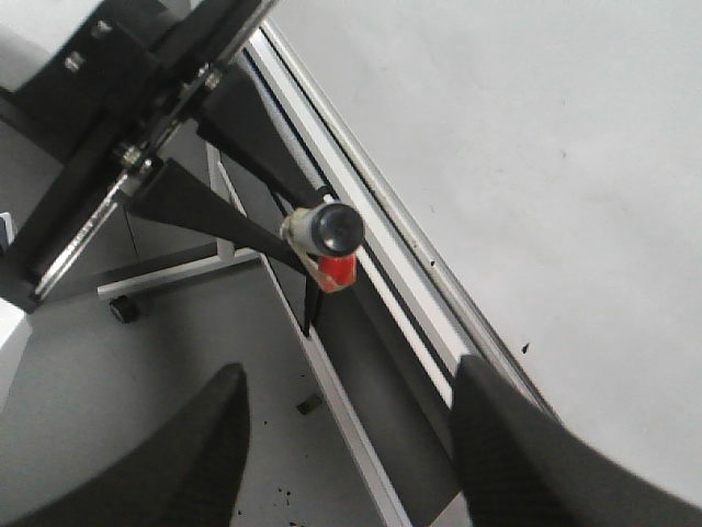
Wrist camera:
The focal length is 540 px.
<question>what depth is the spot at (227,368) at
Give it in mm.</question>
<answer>~103 mm</answer>
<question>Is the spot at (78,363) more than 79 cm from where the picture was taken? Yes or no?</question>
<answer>yes</answer>
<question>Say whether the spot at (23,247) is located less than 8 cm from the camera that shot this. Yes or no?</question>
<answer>no</answer>
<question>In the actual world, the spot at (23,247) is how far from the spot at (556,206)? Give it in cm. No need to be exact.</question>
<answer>~22 cm</answer>
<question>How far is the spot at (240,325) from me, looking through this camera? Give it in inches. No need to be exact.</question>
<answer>~49 in</answer>
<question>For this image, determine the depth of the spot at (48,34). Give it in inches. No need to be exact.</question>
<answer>~5 in</answer>
